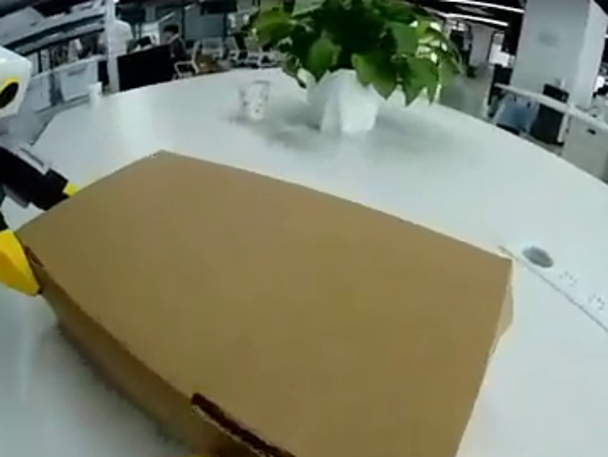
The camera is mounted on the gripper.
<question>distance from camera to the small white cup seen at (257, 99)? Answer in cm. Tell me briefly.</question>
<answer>In camera coordinates, the small white cup seen at (257, 99) has a depth of 72.8 centimeters.</answer>
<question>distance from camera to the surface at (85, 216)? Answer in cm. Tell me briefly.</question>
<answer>In camera coordinates, the surface at (85, 216) has a depth of 19.8 centimeters.</answer>
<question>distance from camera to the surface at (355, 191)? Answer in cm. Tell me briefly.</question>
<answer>In camera coordinates, the surface at (355, 191) has a depth of 45.0 centimeters.</answer>
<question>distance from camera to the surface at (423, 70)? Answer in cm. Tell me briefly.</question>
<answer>In camera coordinates, the surface at (423, 70) has a depth of 54.0 centimeters.</answer>
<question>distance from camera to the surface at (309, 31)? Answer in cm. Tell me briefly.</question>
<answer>In camera coordinates, the surface at (309, 31) has a depth of 56.3 centimeters.</answer>
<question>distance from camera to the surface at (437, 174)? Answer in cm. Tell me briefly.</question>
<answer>In camera coordinates, the surface at (437, 174) has a depth of 52.6 centimeters.</answer>
